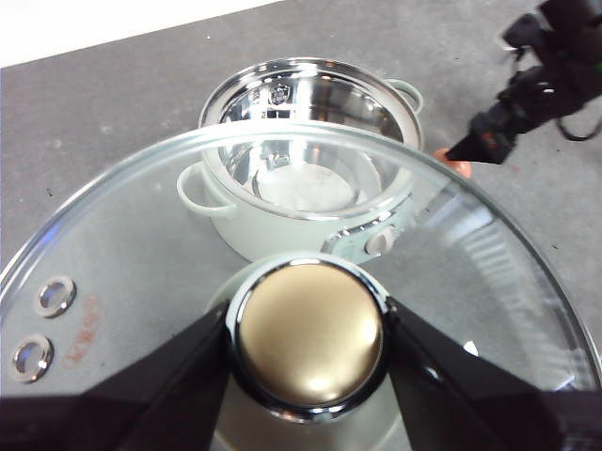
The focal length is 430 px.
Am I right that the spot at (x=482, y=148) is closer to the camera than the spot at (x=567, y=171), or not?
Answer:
yes
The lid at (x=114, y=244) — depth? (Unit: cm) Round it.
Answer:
I'd say 50cm.
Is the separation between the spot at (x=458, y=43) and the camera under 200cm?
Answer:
yes
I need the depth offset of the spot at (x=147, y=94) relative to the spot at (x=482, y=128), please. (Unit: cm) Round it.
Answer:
The spot at (x=147, y=94) sits 19cm further back.
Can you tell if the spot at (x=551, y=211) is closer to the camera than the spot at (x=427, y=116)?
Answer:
yes
